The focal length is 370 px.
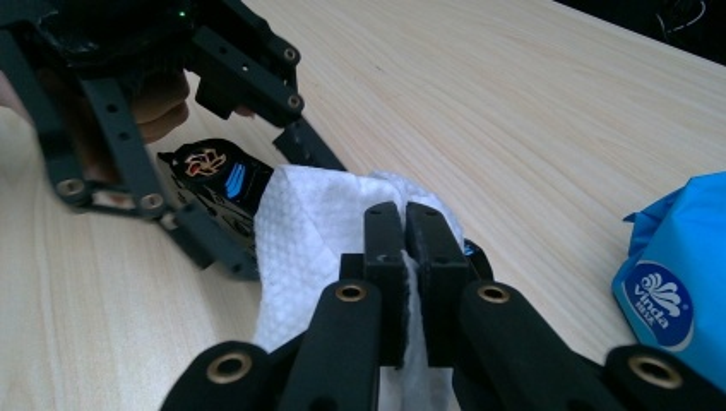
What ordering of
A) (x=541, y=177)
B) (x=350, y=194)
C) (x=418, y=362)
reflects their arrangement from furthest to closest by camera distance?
(x=541, y=177) > (x=350, y=194) > (x=418, y=362)

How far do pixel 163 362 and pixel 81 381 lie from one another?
1.32 inches

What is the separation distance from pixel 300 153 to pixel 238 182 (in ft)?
0.096

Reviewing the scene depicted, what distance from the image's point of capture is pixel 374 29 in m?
0.384

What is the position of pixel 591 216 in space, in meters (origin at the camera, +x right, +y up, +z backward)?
(0.132, -0.006, -0.213)

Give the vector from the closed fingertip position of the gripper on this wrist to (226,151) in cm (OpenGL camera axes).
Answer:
(-6.8, 3.0, -5.0)

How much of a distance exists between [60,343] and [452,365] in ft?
0.601

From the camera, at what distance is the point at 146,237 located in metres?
0.208

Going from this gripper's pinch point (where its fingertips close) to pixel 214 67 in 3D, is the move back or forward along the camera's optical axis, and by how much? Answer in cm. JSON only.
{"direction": "forward", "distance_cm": 3.3}

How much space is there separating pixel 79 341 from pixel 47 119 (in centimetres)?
10.9

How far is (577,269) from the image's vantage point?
0.190m

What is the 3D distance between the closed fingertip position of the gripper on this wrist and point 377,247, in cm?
3.1

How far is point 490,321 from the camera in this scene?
6.1 cm

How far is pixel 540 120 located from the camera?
276mm

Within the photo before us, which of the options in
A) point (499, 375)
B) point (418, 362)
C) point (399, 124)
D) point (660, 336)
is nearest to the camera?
point (499, 375)

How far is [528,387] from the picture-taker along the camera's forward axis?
0.155ft

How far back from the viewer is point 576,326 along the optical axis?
0.170 m

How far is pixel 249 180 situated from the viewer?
155 mm

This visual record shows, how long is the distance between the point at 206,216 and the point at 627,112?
308 millimetres

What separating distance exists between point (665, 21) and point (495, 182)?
5.081 ft

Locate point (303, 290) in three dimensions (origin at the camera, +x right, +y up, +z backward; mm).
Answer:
(-15, -22, -97)

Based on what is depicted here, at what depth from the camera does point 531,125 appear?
0.891 ft

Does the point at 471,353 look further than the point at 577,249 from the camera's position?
No

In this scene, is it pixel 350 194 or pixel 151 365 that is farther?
pixel 151 365

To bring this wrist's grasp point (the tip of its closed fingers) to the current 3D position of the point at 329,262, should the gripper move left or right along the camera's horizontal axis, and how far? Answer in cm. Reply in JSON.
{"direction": "left", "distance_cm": 1.7}

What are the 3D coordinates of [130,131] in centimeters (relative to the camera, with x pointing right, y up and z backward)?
(-7.8, 2.5, -12.5)
